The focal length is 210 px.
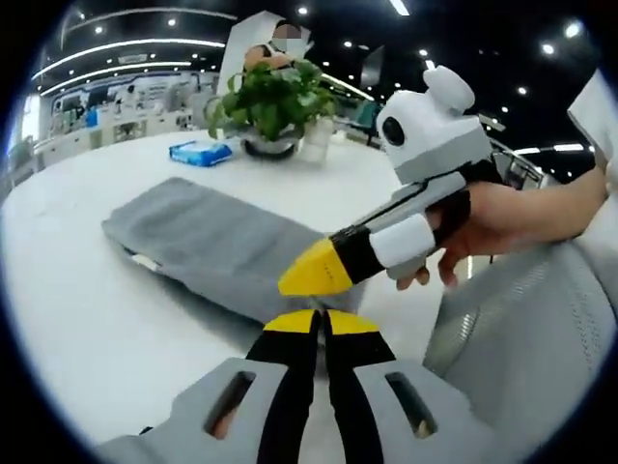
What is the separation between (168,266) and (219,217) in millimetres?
111

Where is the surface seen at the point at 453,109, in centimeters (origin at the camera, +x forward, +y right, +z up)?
(9.9, 9.1, 7.7)

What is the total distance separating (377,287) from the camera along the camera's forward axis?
0.227 metres

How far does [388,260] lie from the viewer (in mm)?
102

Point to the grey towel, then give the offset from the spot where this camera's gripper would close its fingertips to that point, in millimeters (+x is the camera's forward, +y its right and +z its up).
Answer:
(217, 246), offset (85, -108, 27)

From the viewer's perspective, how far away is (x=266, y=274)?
0.639 feet

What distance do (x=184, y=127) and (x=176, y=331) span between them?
2.879 m

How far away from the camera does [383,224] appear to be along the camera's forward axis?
0.104 m

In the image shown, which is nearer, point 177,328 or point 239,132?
point 177,328

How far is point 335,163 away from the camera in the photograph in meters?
0.717

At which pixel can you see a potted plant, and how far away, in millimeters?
(273,101), 435 millimeters

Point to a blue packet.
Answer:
(202, 152)

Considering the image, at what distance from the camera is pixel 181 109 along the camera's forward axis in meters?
2.379

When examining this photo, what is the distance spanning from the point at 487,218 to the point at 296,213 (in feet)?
0.904

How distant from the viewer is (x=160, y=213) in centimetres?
21.9

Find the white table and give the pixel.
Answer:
(77, 289)

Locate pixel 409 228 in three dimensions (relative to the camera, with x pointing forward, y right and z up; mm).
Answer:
(97, 47, -2)

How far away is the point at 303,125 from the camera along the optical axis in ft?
1.808

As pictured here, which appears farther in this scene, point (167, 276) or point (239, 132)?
point (239, 132)

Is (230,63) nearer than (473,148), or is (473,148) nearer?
(473,148)

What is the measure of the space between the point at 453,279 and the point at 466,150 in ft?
0.328
